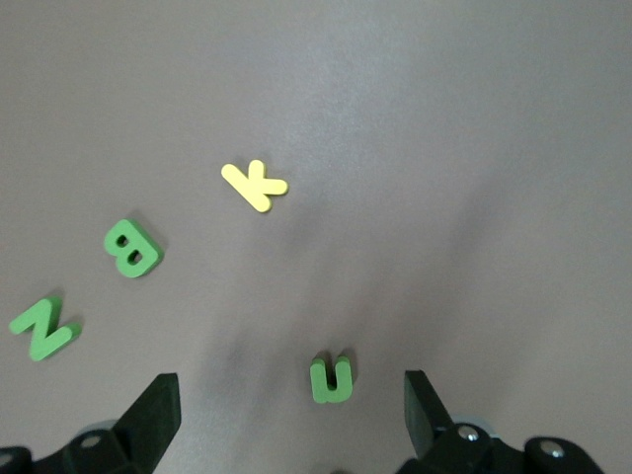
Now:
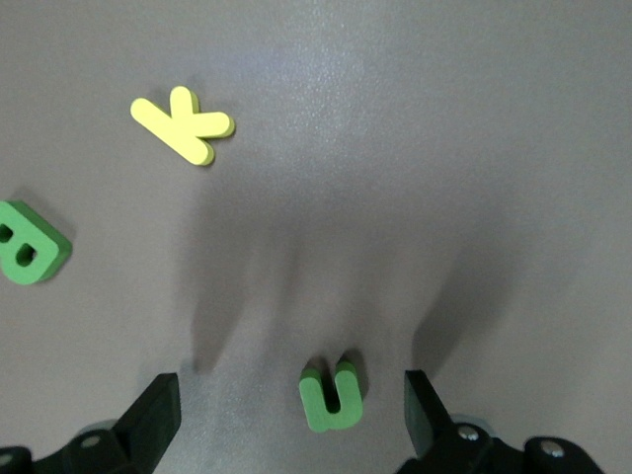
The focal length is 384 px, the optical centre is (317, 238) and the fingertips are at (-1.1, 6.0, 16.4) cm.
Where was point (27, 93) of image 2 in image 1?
[151, 149]
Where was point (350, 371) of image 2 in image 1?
[346, 362]
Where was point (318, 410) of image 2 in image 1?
[321, 387]
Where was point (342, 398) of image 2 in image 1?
[338, 380]
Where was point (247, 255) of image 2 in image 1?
[284, 274]
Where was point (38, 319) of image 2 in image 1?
[132, 302]
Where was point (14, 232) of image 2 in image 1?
[129, 241]
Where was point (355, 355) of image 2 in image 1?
[351, 352]
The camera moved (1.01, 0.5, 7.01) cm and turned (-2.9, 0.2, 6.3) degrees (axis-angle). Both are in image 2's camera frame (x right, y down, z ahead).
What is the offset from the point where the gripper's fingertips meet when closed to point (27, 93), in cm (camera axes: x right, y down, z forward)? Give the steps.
In image 1: (151, 149)
Lens distortion: small
Without the rotation = (151, 149) rotated by (2.9, -0.2, -6.3) degrees = (137, 147)
Shift in x = 137 - 27 = 110 px
Pixels from centre = 137 - 317 = -180 px
Depth = (focal length × move right - pixels from centre × move ahead) / shift = (384 × 1.01 - (-180) × 7.01) / 110 = (387.84 - (-1261.8)) / 110 = 1649.64 / 110 = 15.0 cm
Right of the camera ≈ -11.5 cm
Down from the camera ≈ -5.8 cm
From the fingertips = (right, down, depth) - fingertips = (-11.5, -5.8, 15.0) - (-1.1, 6.0, 16.4) = (-10.4, -11.8, -1.4) cm
If I closed now, would that point be between the fingertips? no
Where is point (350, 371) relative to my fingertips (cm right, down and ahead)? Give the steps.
In image 1: (346, 362)
Lens distortion: small
Without the rotation = (346, 362) rotated by (2.9, -0.2, -6.3) degrees = (356, 337)
Shift in y = 337 - 371 = -34 px
Pixels from centre = 337 - 238 = 99 px
Depth = (focal length × move down - pixels from centre × move ahead) / shift = (384 × 0.5 - 99 × 7.01) / (-34) = (192 - 693.99) / (-34) = -501.99 / (-34) = 14.8 cm
Right of the camera = (x - centre x) × depth / focal length = (350 - 317) × 14.8 / 384 = 1.3 cm
Down from the camera = (y - centre y) × depth / focal length = (371 - 238) × 14.8 / 384 = 5.1 cm
From the fingertips = (right, down, depth) - fingertips = (1.3, 5.1, 14.8) - (-1.1, 6.0, 16.4) = (2.4, -0.9, -1.6) cm
If I closed now, would that point be between the fingertips? maybe
